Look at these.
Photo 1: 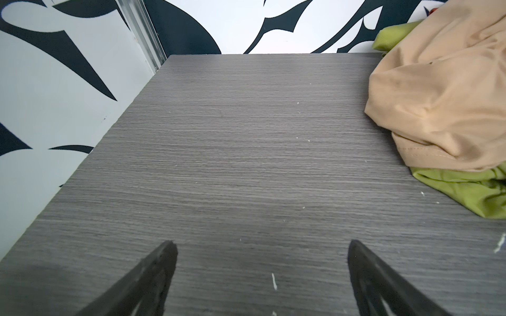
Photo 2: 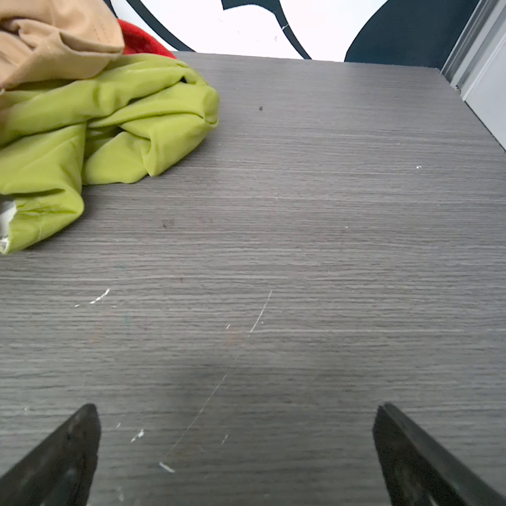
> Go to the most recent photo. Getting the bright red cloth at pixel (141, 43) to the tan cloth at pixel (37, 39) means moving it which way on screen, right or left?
left
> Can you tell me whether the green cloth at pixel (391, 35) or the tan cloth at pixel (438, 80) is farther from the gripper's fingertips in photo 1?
the green cloth
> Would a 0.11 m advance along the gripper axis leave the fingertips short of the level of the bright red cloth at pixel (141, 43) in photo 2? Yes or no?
yes
